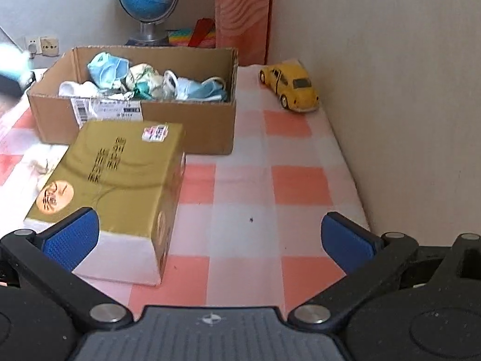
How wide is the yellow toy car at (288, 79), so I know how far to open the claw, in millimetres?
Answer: The yellow toy car at (288, 79): about 53 mm.
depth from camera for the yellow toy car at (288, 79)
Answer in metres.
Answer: Its depth is about 0.443 m.
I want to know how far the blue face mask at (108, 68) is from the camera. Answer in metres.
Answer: Estimated at 0.389 m.
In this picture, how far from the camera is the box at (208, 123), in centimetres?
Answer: I'd estimate 34.0 cm.
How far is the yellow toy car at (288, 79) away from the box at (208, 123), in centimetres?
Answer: Approximately 15.8 cm.
